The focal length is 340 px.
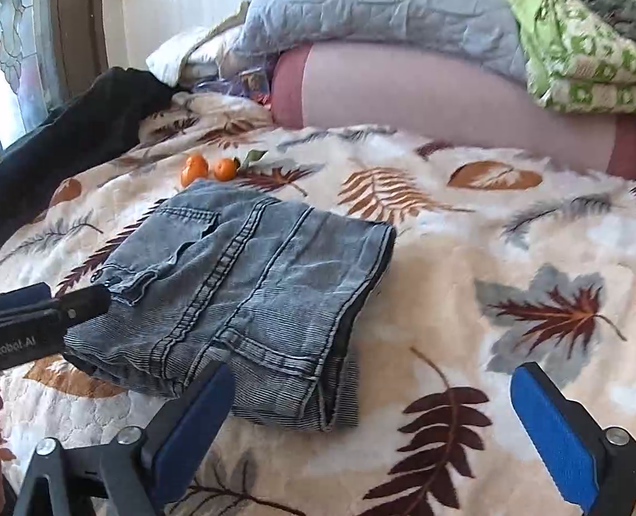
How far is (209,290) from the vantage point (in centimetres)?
23.4

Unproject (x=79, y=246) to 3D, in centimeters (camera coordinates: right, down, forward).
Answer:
(-31.0, -1.5, 36.3)

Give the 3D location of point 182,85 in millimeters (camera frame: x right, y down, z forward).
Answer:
(-352, -424, 728)

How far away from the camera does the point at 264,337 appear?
7.85 inches

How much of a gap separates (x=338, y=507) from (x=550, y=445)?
13.3 centimetres

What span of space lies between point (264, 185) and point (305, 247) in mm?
217

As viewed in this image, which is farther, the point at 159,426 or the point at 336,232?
the point at 336,232

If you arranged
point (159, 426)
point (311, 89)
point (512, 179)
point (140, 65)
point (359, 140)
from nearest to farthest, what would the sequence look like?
point (159, 426) < point (512, 179) < point (359, 140) < point (311, 89) < point (140, 65)

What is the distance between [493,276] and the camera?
280mm

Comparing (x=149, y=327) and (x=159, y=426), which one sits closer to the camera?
(x=159, y=426)

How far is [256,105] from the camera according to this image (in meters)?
0.683

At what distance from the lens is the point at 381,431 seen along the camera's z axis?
0.187 metres

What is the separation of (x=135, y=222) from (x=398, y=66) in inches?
20.26

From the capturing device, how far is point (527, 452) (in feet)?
0.516

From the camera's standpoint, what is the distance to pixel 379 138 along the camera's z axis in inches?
21.52

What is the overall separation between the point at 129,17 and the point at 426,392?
150.1 centimetres

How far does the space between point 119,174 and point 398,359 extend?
21.13 inches

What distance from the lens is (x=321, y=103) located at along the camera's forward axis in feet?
2.068

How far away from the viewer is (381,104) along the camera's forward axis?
589 millimetres

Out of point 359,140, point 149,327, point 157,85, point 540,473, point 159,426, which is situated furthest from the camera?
point 157,85

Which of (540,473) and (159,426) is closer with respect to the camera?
(159,426)

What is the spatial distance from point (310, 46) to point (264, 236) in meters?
0.544

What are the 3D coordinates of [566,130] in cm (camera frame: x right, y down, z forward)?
(43.7, -23.7, 46.4)
